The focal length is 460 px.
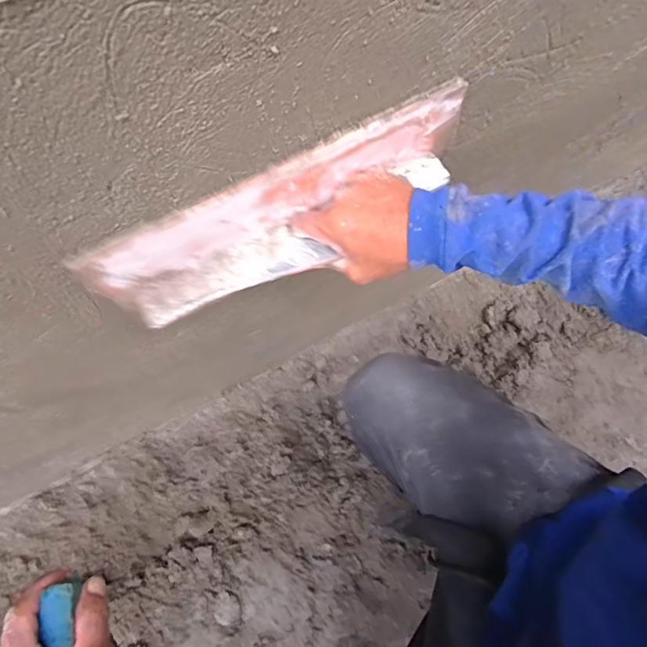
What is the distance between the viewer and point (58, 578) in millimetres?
371

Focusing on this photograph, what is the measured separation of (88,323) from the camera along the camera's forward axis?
423mm

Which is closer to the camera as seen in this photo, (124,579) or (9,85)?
(9,85)

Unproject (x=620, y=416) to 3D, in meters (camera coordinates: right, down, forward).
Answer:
(0.524, 0.164, 0.817)

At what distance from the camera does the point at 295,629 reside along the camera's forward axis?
2.393ft

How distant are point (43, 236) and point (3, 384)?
0.23 meters

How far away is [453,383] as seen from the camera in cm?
55.8

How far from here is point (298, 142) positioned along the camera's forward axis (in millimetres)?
343

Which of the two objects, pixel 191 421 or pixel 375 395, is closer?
pixel 375 395

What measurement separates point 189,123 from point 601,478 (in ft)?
1.78

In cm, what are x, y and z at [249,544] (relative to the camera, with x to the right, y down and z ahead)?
(-12.4, 37.0, 77.5)

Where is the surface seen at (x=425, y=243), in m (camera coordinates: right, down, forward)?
(0.080, -0.063, 0.362)

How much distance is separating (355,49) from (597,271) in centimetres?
23.6

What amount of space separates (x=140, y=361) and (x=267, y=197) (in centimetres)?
29.5

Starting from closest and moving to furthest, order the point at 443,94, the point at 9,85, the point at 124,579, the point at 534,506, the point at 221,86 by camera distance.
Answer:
1. the point at 9,85
2. the point at 221,86
3. the point at 443,94
4. the point at 534,506
5. the point at 124,579

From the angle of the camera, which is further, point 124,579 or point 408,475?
point 124,579

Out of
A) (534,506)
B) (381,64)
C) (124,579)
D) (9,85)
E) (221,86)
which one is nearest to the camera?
(9,85)

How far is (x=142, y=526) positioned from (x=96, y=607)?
50.0cm

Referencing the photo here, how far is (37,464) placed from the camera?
72.9 centimetres

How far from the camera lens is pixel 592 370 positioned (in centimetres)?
86.6

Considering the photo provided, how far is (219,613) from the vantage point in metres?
0.74

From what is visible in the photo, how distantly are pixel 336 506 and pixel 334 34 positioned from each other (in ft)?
2.33

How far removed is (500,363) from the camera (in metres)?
0.90
